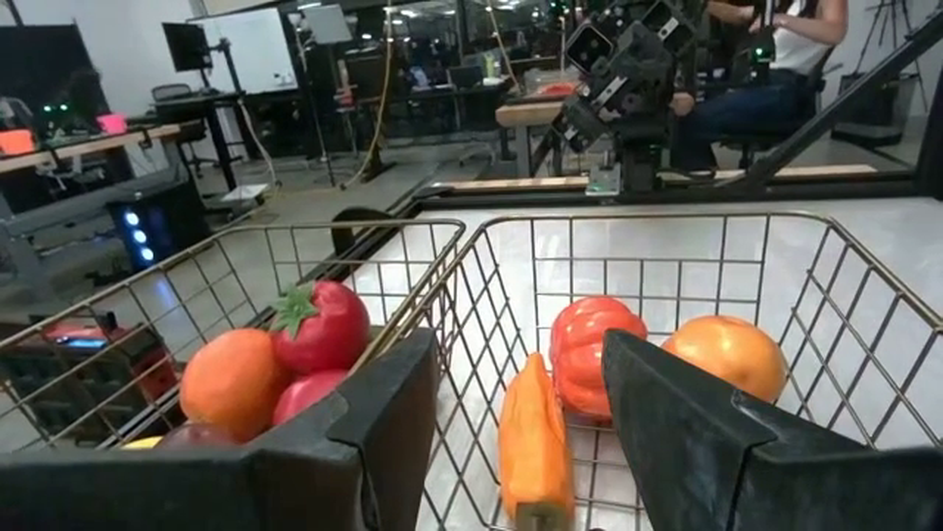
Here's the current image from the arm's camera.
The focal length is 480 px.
> tool tip to the fruit at 715,341, distance please
(1) 21.5 centimetres
(2) 35.5 centimetres
1
